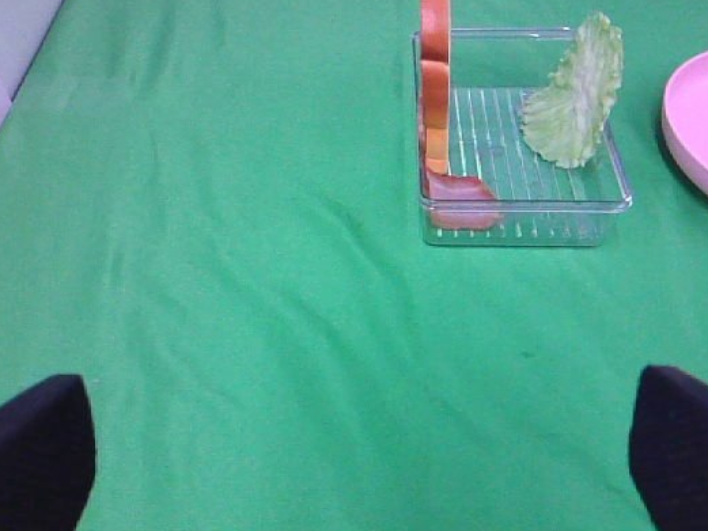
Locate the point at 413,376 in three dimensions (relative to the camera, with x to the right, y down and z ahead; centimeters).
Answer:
(3.5, 6.6, 39.8)

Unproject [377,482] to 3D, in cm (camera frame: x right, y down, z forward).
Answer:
(1.2, 11.5, 36.1)

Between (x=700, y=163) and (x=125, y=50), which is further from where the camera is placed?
(x=125, y=50)

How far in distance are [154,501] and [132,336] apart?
4.12 inches

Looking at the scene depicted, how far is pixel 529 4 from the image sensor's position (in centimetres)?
63.6

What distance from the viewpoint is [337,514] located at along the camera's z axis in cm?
35.2

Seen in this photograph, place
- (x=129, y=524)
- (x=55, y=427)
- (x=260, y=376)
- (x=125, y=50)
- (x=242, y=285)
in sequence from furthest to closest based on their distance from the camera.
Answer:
(x=125, y=50), (x=242, y=285), (x=260, y=376), (x=129, y=524), (x=55, y=427)

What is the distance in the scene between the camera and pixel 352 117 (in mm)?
539

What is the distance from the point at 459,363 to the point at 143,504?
190 millimetres

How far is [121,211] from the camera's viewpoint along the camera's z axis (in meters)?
0.479

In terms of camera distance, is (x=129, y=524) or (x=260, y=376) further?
(x=260, y=376)

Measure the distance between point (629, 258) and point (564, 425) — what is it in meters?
0.136

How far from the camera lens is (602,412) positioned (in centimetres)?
38.4

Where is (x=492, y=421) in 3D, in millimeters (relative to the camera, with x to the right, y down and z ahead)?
(78, 88, 380)

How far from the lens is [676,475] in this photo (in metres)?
0.108

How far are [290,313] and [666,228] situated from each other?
26.6cm

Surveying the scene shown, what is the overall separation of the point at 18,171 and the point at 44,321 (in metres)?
0.144

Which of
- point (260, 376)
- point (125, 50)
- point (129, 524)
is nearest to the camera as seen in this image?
point (129, 524)

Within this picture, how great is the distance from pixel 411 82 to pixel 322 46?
93 mm

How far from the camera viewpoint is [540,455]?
369 millimetres

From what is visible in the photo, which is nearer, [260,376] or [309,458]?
[309,458]

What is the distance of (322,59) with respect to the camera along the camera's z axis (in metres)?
0.587

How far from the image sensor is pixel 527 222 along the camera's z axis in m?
0.454
